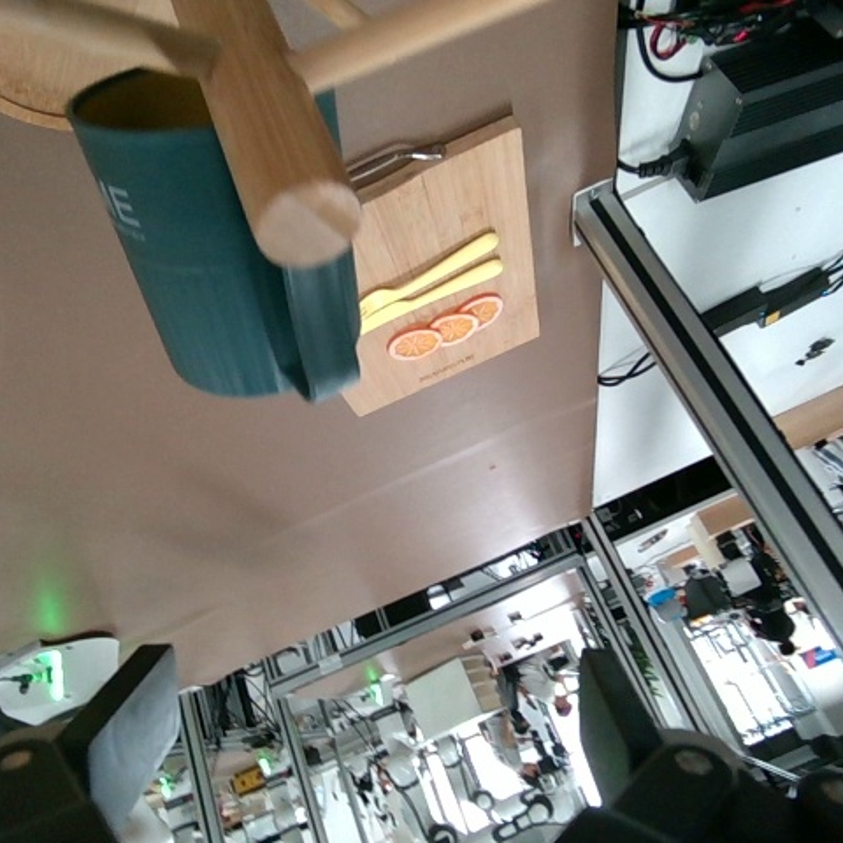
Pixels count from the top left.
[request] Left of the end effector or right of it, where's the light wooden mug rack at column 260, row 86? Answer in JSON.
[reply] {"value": "left"}
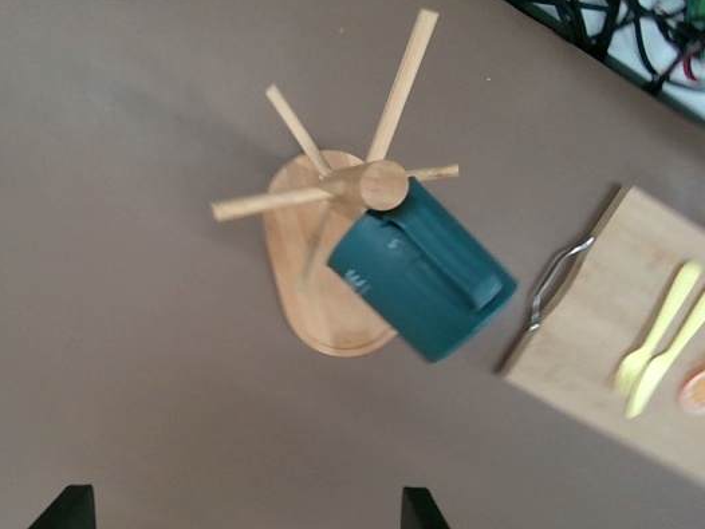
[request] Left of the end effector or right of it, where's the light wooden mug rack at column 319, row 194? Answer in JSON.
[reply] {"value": "right"}
